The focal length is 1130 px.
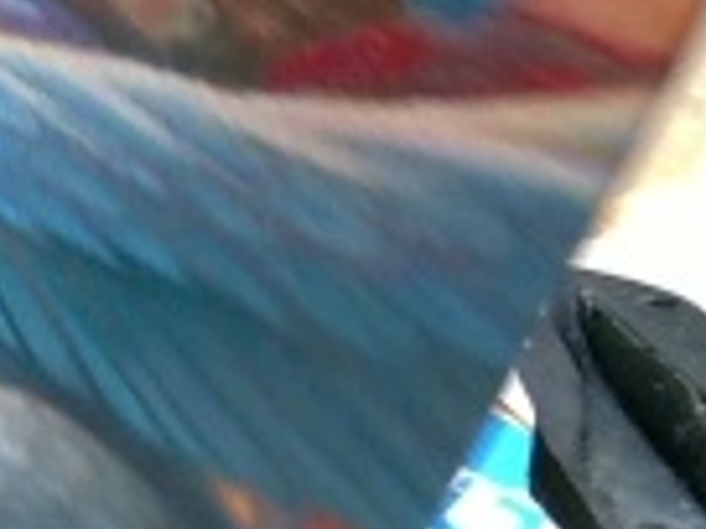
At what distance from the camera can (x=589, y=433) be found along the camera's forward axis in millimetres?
87

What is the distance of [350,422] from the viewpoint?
91 millimetres

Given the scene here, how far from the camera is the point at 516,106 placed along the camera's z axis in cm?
7.5

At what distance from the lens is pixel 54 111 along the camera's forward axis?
3.63 inches

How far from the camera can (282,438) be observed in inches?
3.74

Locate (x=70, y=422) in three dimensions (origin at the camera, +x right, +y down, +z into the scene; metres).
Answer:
(-0.027, 0.015, 0.105)

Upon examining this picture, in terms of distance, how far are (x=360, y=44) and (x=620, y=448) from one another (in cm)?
3.4

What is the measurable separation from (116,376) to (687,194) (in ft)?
1.306

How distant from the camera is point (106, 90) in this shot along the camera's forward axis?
89mm

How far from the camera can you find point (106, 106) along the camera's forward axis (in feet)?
0.292

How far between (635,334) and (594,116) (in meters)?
0.020

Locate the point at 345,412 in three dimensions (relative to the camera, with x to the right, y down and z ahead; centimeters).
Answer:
(-0.1, 1.2, 9.1)

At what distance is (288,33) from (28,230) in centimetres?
3.3

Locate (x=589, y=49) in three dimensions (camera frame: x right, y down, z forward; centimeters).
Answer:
(1.4, -1.3, 7.2)

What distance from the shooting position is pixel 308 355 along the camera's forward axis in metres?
0.090

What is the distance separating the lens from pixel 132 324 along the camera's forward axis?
0.097 metres
